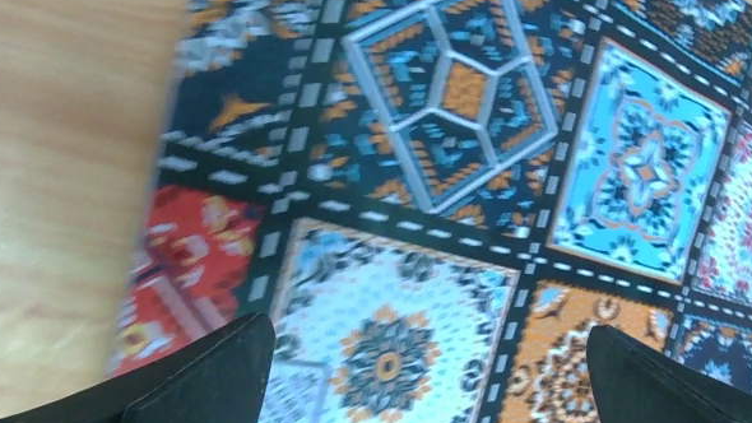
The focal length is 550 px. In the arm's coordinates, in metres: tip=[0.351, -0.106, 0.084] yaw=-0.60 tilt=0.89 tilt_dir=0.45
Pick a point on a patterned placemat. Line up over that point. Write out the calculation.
Patterned placemat: pixel (500, 153)
Where the gripper would land: (332, 287)
Error right in the picture ≈ 0.076 m
Error up in the picture ≈ 0.053 m
Picture right, in the arm's axes = (cos(yaw), sin(yaw)) = (cos(-0.60), sin(-0.60)) = (0.825, -0.565)
Picture up, in the arm's axes = (-sin(yaw), cos(yaw)) = (0.565, 0.825)
Move = error right · picture right + error up · picture up = 0.076 · (0.825, -0.565) + 0.053 · (0.565, 0.825) = (0.093, 0.001) m
New position = tip + move = (0.351, -0.106) + (0.093, 0.001) = (0.444, -0.105) m
Length of the move = √(0.093² + 0.001²) = 0.093 m
Lined up before the move (within 0.02 m)? 0.093 ≥ 0.02, so no
